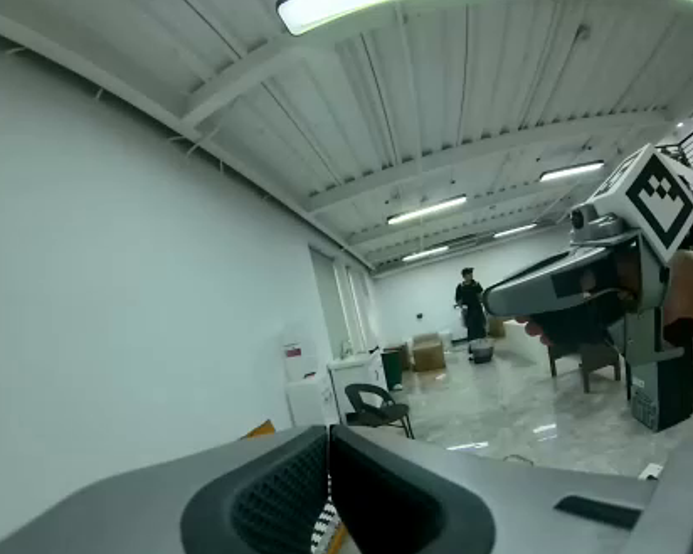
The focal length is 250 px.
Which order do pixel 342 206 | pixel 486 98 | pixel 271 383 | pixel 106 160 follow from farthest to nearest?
pixel 342 206, pixel 486 98, pixel 271 383, pixel 106 160

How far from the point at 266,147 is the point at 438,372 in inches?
187.41

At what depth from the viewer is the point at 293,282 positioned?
300.7 cm

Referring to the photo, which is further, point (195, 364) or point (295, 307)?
point (295, 307)

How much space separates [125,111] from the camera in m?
1.264

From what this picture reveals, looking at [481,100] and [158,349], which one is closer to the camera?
[158,349]

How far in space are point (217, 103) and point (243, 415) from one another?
2241mm

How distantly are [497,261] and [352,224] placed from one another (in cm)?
321.0

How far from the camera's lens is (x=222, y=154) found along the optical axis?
2.001 metres

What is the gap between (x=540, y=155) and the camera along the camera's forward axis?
3.487m

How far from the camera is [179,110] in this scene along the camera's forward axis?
1.493 metres

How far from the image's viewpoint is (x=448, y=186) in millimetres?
4133

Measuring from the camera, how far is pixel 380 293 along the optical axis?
555.2cm

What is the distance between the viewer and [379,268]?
554.8 centimetres

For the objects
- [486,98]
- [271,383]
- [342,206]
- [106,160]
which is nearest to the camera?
[106,160]

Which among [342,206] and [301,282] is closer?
[301,282]

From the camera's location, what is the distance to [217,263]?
1.857 metres

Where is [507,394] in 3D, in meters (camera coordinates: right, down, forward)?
(2.165, 1.509, 2.886)

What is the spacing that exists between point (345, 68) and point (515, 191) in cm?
426.3

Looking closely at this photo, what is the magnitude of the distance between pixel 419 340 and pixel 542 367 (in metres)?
2.488

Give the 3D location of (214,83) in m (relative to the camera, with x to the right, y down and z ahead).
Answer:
(-0.891, -1.393, 1.450)

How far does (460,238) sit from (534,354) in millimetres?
2711

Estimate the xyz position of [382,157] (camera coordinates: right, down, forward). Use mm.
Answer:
(459, -1492, 3062)
